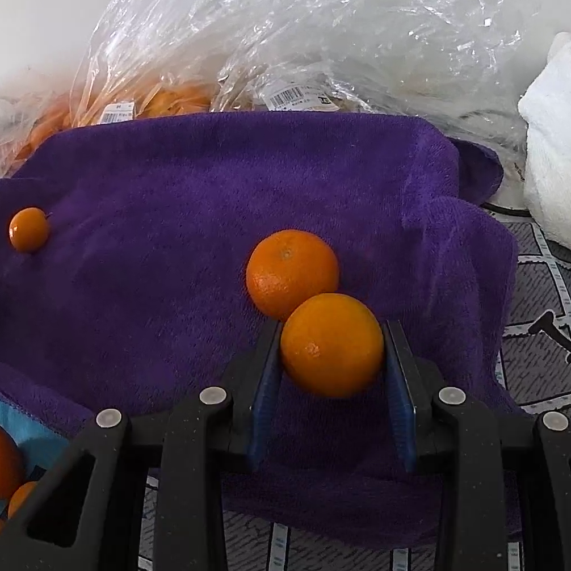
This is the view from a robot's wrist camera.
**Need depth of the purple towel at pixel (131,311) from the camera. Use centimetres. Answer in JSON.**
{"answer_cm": 15.3}

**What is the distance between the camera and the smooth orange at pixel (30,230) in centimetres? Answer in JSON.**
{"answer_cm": 17.0}

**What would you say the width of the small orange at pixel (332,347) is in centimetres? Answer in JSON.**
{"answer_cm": 3.1}

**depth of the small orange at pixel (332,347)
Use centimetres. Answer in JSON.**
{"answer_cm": 9.8}

